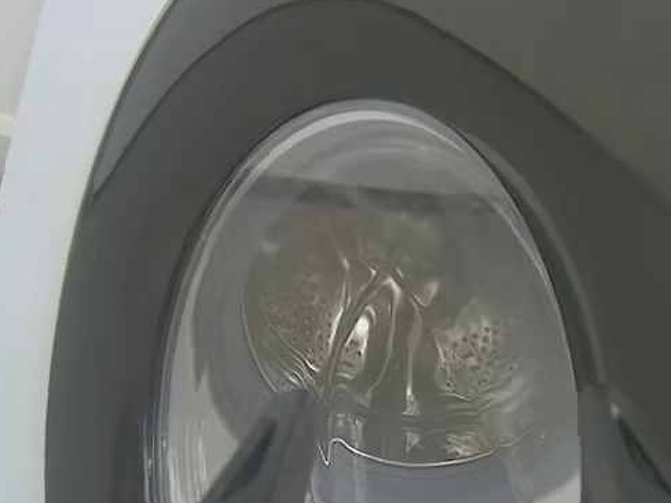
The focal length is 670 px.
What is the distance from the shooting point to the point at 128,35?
17.22 inches

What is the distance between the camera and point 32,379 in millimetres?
503

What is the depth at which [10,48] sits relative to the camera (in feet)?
4.22

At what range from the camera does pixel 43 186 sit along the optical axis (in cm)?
46.6

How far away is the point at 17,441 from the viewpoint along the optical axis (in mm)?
524
